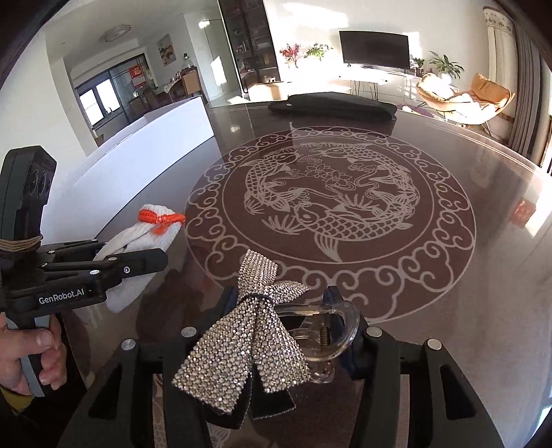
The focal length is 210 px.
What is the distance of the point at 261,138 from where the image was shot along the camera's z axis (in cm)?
35.7

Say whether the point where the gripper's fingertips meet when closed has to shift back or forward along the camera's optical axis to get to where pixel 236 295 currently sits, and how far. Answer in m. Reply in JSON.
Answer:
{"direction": "back", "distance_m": 0.024}

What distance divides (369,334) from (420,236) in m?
0.133

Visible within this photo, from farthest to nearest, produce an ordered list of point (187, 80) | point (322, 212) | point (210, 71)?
point (210, 71)
point (187, 80)
point (322, 212)

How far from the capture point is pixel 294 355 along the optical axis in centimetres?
7.3

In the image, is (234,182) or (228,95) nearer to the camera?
(234,182)

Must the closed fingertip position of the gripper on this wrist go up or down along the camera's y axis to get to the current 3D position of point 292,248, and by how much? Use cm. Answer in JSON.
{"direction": "up", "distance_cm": 2.6}

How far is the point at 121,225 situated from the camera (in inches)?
10.67

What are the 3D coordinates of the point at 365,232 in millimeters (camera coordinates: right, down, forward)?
(77, -4, 180)

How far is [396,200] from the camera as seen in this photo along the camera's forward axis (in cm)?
19.8

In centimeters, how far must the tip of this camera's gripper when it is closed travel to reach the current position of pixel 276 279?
3.8

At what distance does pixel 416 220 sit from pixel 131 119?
6.117 m

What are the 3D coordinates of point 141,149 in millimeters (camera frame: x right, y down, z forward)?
(-247, -156, 298)

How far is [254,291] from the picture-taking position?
0.106 m

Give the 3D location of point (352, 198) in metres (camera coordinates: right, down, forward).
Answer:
(0.076, -0.040, 0.211)

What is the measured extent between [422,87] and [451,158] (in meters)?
1.627

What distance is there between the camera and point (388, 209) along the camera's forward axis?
19.2 centimetres

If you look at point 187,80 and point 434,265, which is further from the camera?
point 187,80

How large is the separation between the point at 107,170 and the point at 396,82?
110.34 inches

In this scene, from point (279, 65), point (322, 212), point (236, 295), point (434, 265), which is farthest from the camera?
point (279, 65)

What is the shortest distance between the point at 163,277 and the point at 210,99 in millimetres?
4812

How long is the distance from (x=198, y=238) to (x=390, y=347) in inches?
7.87

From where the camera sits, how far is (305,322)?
10.3 centimetres

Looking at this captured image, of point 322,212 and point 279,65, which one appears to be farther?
point 279,65

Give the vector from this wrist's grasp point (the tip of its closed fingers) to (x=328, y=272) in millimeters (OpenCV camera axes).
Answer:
(37, -9, 32)

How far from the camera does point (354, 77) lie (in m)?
1.970

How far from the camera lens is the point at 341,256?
0.554 ft
